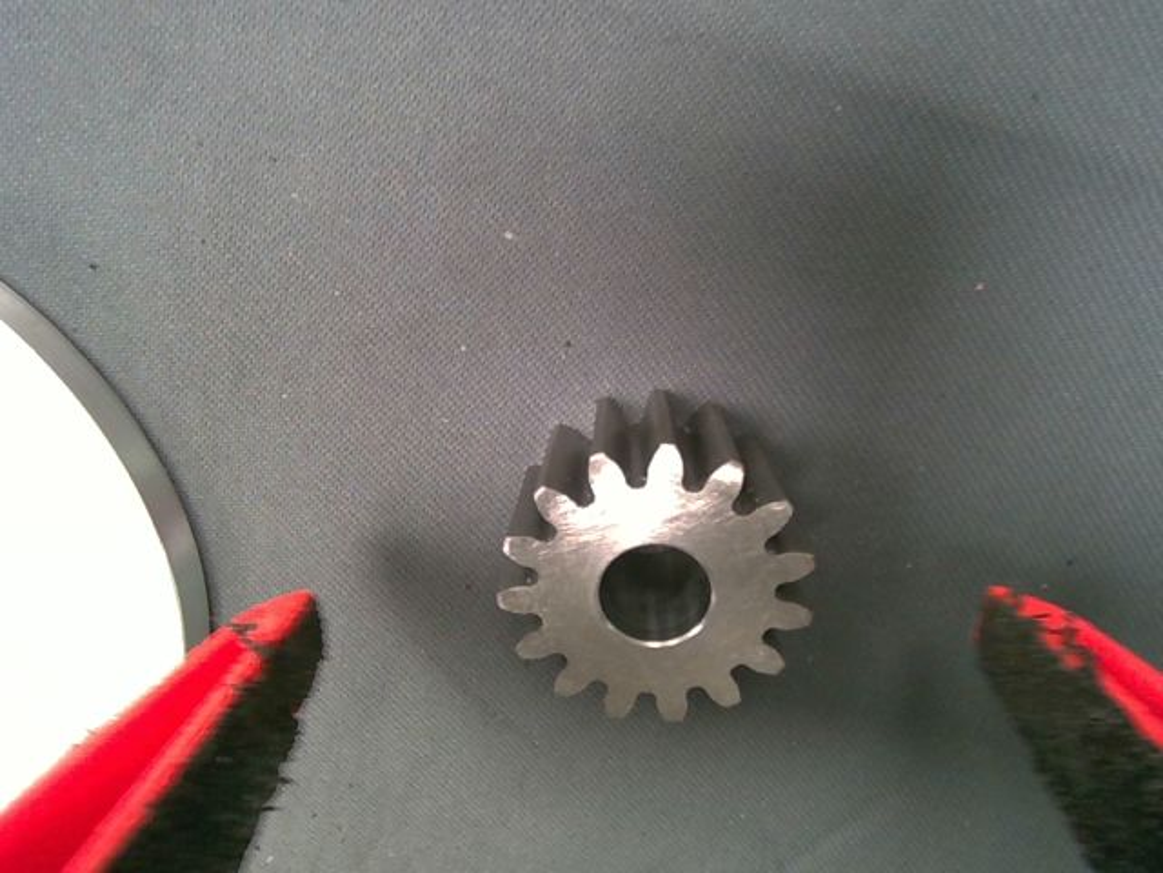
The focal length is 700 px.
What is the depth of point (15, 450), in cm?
10.4
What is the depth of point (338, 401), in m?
0.108
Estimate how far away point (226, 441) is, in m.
0.111
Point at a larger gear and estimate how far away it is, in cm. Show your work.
Pixel: (644, 526)
Edge pixels: (523, 612), (788, 502)
Size in pixels = √((788 − 523)² + (612 − 502)²) = 287 px
True size ≈ 3.8 cm
Distance from the camera = focal length × true size / size in pixels = 700 × 3.8 / 287 = 9.3 cm
